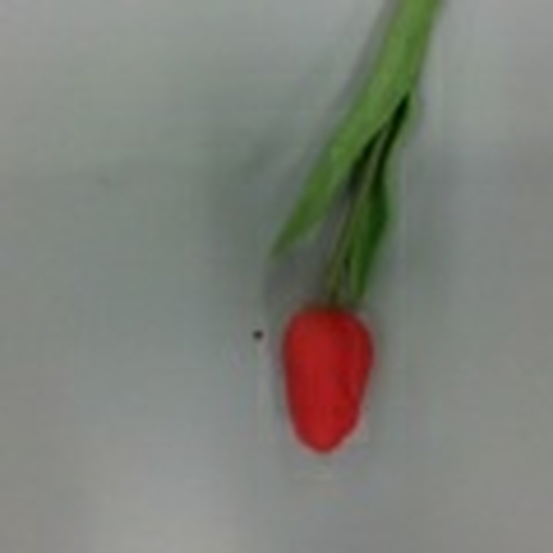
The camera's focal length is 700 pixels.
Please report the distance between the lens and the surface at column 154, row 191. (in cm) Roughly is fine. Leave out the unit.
23

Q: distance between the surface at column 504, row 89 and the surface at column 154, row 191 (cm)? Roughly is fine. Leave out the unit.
12

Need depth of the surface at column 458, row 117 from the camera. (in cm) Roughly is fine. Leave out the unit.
22

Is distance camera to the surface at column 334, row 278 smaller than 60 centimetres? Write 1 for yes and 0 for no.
1

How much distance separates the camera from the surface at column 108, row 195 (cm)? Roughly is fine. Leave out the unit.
23

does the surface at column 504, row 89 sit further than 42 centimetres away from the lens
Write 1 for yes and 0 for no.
0

